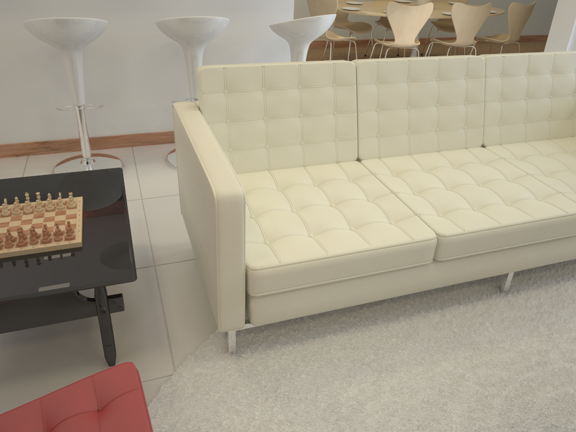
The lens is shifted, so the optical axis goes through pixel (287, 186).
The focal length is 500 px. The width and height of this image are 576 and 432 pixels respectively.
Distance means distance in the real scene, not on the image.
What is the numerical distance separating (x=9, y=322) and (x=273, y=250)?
913 mm

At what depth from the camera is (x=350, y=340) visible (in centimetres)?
204

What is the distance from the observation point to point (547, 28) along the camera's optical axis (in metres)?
8.41

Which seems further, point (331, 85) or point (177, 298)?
point (331, 85)

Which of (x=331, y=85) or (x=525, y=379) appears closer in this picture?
(x=525, y=379)

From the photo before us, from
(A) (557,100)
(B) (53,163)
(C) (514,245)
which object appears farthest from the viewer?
(B) (53,163)

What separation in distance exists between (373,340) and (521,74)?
69.6 inches

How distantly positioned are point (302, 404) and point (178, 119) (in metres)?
1.29

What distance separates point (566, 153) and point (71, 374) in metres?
2.69

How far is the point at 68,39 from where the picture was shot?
2.79 metres

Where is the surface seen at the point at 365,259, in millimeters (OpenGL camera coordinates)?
(291, -275, -1873)

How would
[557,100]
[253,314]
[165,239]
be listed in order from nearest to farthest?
[253,314] → [165,239] → [557,100]

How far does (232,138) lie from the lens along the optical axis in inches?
91.4

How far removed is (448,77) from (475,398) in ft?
5.26

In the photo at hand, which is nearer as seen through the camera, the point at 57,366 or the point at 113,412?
the point at 113,412

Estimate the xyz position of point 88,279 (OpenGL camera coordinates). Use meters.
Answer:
(-0.67, -0.31, -1.66)

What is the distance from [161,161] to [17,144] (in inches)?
38.5

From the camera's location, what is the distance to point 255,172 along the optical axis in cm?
238

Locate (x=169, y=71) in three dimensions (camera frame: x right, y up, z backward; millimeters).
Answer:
(-852, 823, -3566)

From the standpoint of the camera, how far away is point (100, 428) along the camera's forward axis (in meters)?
1.21

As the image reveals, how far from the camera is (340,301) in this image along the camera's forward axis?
194 cm

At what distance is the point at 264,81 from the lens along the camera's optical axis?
2.33 m

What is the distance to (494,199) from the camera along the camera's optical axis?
7.45 feet
